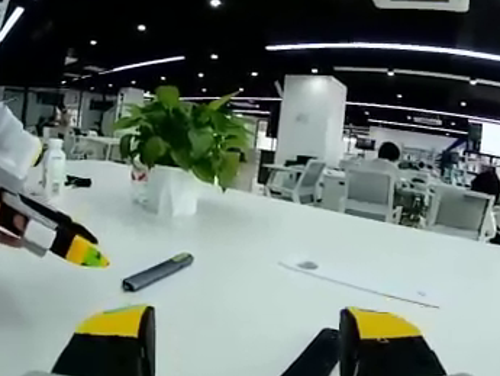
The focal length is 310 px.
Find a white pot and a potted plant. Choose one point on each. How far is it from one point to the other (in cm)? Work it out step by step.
White pot: pixel (171, 185), depth: about 74.1 cm
Potted plant: pixel (183, 141), depth: about 68.3 cm
Offset in the image plane: about 10.9 cm
Depth offset = 74.1 - 68.3 = 5.8 cm
Total distance = sqrt(offset in the image plane^2 + depth offset^2) = sqrt(10.9^2 + 5.8^2) = 12.3 cm
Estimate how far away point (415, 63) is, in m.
4.314
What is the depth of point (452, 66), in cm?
392.2
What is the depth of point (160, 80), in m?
5.182
